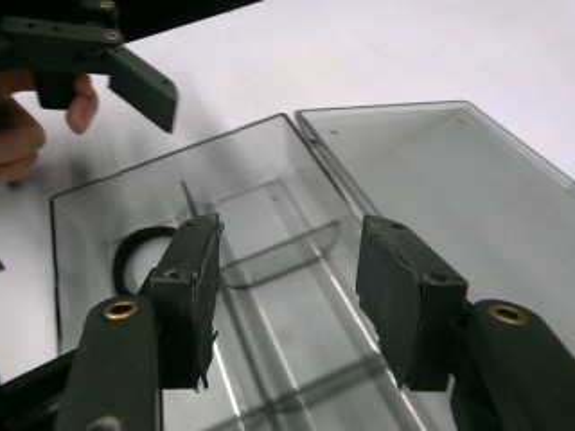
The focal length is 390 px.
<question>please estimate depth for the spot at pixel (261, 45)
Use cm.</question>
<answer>approximately 33.5 cm</answer>
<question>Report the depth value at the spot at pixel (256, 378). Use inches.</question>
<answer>approximately 6.5 in</answer>
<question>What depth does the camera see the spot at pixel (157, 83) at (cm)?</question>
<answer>approximately 17.2 cm</answer>
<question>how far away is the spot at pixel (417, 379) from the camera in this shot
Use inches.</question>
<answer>approximately 3.0 in</answer>
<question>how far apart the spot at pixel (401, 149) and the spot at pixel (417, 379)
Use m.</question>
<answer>approximately 0.185 m</answer>
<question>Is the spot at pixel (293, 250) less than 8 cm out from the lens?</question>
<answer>no</answer>
